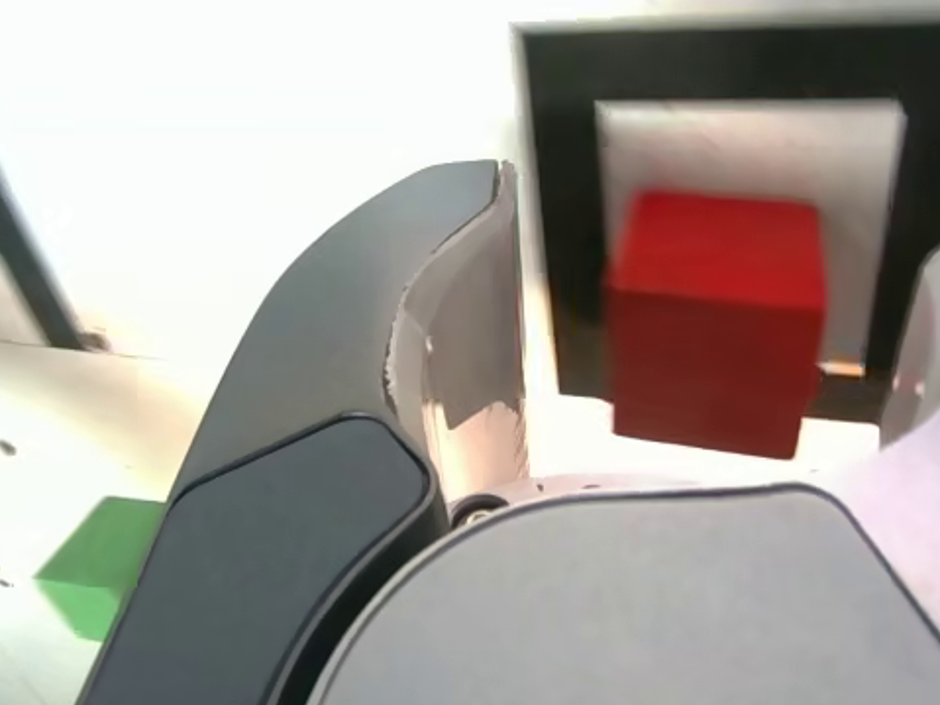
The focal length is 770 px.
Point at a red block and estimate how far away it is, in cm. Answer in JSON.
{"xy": [717, 279], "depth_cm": 15.0}
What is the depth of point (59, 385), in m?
0.287
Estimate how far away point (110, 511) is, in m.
0.313
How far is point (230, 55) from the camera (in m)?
0.188
